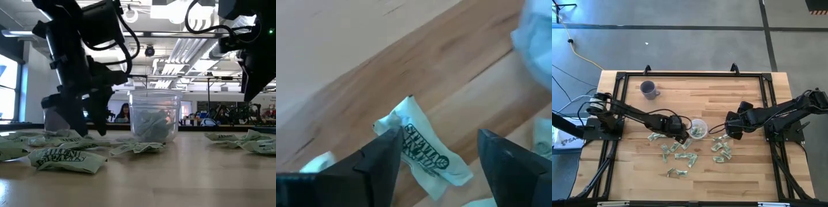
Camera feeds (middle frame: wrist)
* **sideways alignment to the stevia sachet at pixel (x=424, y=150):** 0.01m to the left
